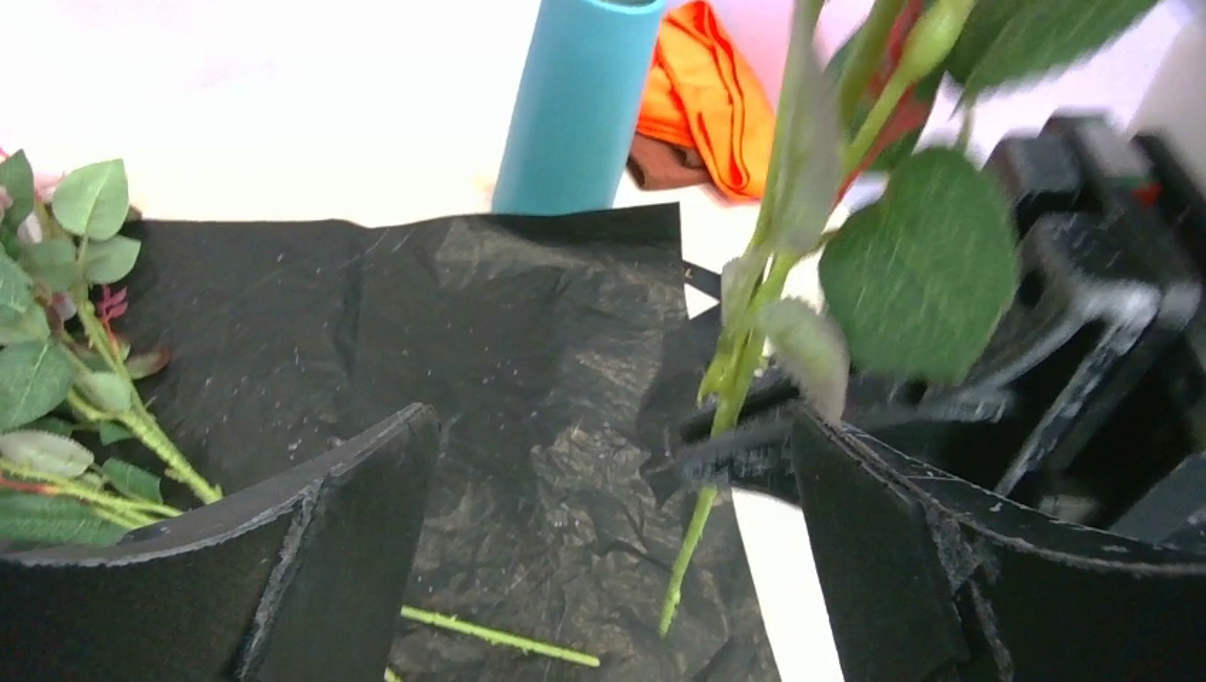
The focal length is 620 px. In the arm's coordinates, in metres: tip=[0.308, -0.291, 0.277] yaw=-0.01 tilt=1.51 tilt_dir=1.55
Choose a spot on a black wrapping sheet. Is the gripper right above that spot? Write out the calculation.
Black wrapping sheet: at (488, 316)
Spot straight below the gripper: (505, 635)
Offset right in the picture ≈ -0.038 m
Offset up in the picture ≈ 0.217 m
Picture right, in the arm's axes = (cos(yaw), sin(yaw)) = (cos(-0.01), sin(-0.01)) = (1.000, -0.010)
Picture up, in the arm's axes = (-sin(yaw), cos(yaw)) = (0.010, 1.000)
Move = offset right × picture right + offset up × picture up = -0.038 × (1.000, -0.010) + 0.217 × (0.010, 1.000) = (-0.036, 0.217) m
Target = tip + move = (0.308, -0.291) + (-0.036, 0.217) = (0.272, -0.074) m
Distance to move = √((-0.036)² + 0.217²) = 0.220 m
Lined up (within 0.02 m)? 0.220 ≥ 0.02, so no
